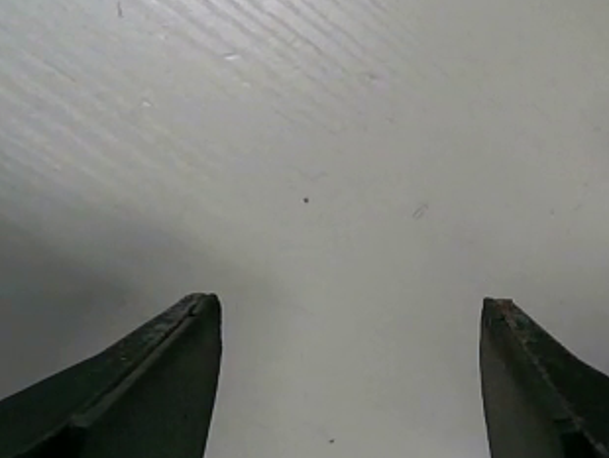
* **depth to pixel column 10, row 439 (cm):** 8.3
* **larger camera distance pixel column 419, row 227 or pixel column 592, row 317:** pixel column 592, row 317
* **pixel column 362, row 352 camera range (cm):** 26.0
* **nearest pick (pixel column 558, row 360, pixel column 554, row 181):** pixel column 558, row 360
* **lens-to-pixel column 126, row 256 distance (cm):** 21.9
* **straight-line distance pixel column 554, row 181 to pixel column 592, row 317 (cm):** 6.5
